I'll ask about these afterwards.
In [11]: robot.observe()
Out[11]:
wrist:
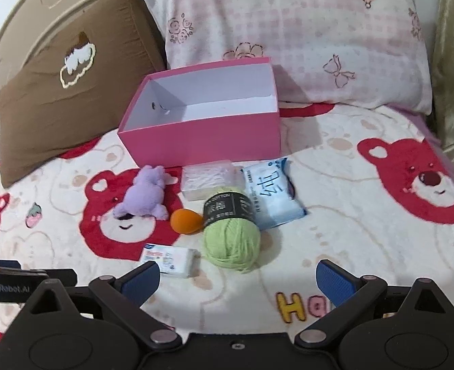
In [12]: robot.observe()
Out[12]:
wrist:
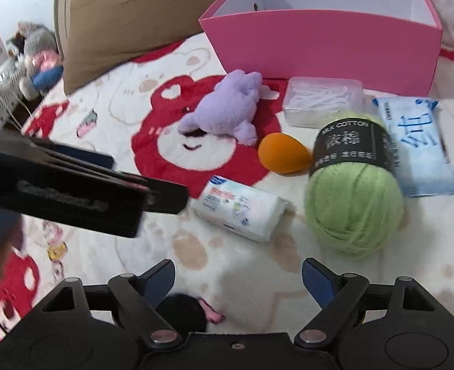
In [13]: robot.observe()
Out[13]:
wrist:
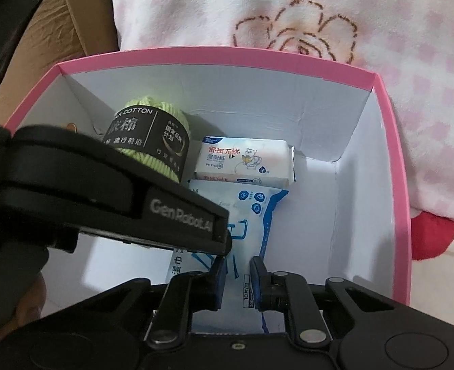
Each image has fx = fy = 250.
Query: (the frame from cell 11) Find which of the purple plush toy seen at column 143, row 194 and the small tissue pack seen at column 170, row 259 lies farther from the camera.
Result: the purple plush toy
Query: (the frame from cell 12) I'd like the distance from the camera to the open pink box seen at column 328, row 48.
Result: Estimated at 9.8 inches.
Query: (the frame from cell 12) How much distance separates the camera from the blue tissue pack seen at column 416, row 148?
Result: The camera is 7.8 inches from the blue tissue pack seen at column 416, row 148.
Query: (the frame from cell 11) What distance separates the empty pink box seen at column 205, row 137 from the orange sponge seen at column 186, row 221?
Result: Just about 5.7 inches.
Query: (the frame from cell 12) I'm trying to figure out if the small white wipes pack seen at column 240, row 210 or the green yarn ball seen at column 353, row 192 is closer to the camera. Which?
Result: The green yarn ball is closest.
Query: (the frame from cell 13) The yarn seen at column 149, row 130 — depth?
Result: About 6.9 inches from the camera.
